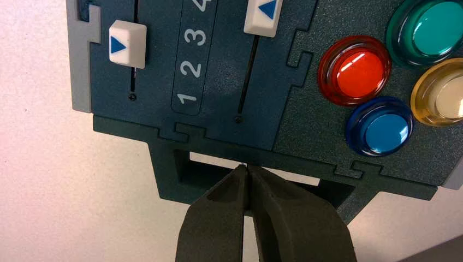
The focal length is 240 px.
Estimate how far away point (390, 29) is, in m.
0.102
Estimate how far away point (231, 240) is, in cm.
6.9
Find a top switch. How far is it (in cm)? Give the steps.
Location: (261, 24)
Edge pixels: (246, 13), (278, 19)
Size in pixels = √((278 − 246)² + (19 − 13)²) = 33 px
True size ≈ 1.3 cm
Depth = focal length × true size ÷ size in pixels = 240 × 1.3 ÷ 33 = 9.5 cm
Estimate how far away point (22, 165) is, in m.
0.245
